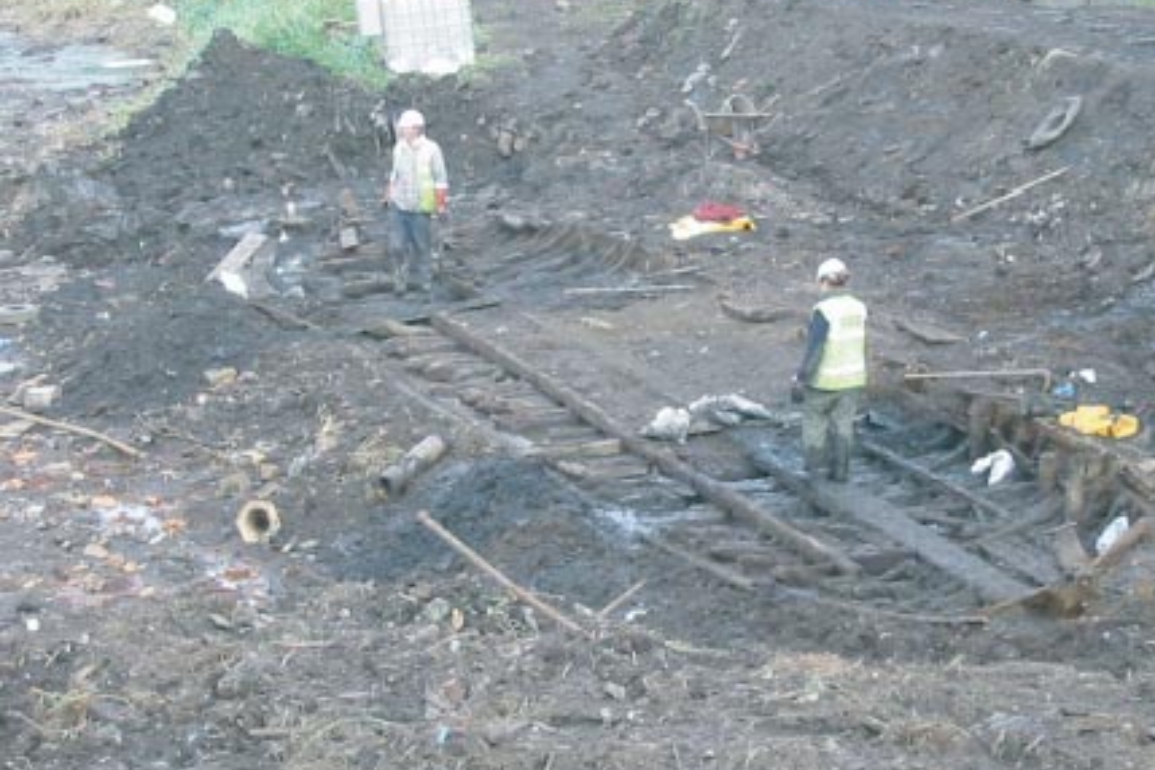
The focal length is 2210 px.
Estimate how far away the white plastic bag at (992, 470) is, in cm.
1574.2
